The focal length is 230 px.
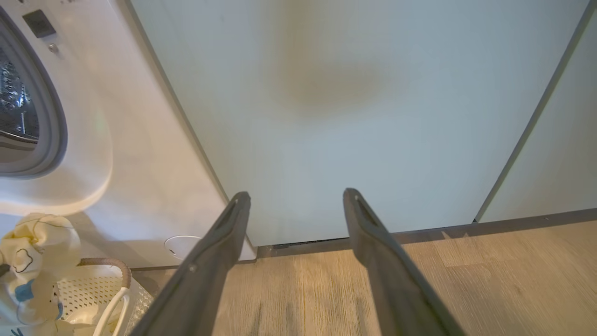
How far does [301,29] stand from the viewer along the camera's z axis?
7.77 inches

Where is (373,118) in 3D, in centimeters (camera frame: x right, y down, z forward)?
(8.7, -5.7, 25.8)

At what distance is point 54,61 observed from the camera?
0.734 feet

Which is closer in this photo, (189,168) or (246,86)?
(246,86)

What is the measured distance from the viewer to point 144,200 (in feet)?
1.123

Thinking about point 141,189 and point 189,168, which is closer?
point 189,168

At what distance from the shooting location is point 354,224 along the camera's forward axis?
0.089 m

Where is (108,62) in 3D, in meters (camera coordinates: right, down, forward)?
(-0.182, -0.103, 0.210)

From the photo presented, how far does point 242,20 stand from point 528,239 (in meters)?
0.656

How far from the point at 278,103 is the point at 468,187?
0.314 metres

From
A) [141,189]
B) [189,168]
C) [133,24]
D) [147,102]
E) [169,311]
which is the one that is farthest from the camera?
[141,189]

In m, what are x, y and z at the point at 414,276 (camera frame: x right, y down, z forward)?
(0.034, 0.031, 0.065)

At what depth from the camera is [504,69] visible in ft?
0.731

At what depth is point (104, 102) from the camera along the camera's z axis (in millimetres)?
237

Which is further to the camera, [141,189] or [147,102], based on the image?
[141,189]

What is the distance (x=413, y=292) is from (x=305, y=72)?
208 millimetres

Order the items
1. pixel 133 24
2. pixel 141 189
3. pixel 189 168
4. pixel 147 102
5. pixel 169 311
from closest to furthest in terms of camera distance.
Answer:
pixel 169 311, pixel 133 24, pixel 147 102, pixel 189 168, pixel 141 189

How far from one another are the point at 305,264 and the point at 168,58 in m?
0.436

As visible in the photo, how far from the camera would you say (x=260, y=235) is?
41.1cm

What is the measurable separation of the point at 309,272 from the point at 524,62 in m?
0.461

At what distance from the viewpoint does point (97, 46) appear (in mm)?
200

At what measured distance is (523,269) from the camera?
0.412 meters

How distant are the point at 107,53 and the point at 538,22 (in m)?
0.405
